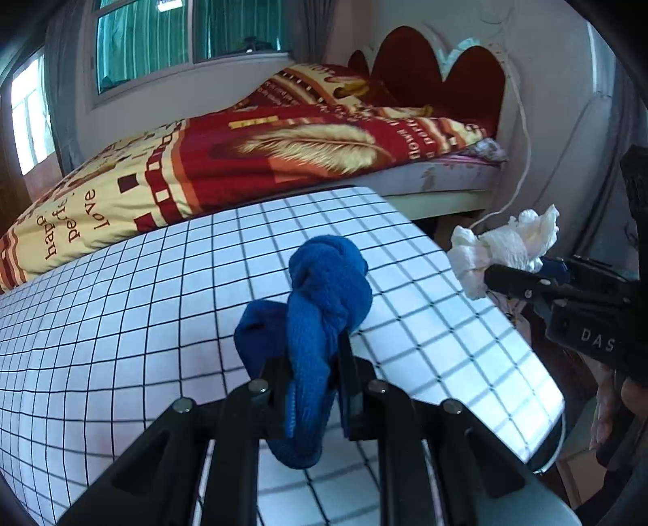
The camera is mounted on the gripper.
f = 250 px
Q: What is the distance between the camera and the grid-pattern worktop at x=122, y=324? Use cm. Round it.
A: Approx. 24 cm
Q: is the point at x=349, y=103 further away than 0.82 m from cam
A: Yes
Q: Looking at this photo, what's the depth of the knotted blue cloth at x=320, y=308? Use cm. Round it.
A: Approx. 11 cm
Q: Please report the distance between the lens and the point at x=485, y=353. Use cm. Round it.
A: Approx. 21 cm
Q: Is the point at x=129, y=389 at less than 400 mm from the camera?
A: Yes
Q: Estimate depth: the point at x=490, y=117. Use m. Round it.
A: Approx. 0.64 m
